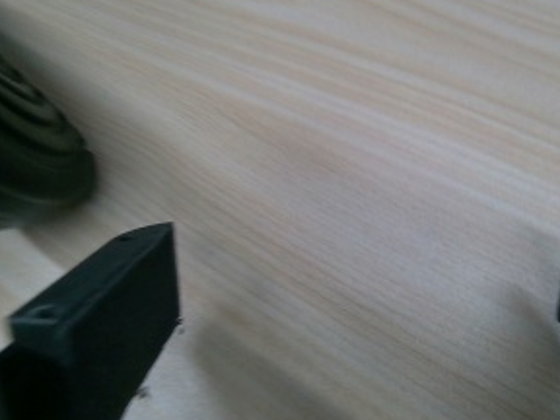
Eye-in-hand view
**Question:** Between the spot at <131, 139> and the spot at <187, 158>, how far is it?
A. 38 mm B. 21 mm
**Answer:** B.

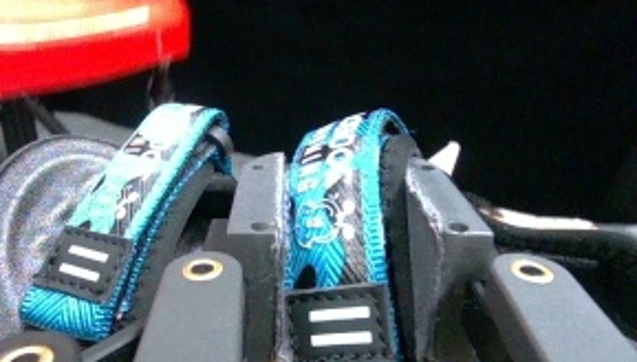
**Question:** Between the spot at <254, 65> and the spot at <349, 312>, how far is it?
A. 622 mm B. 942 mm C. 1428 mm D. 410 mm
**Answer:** C.

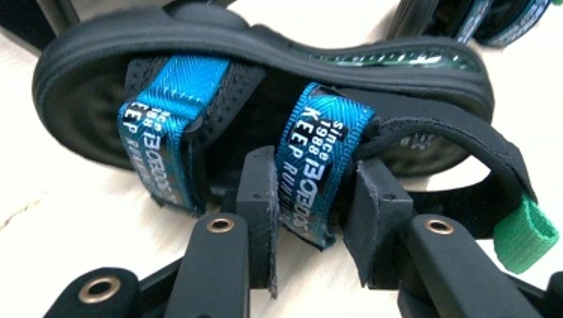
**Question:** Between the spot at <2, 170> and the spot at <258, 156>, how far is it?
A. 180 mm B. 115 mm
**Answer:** A.

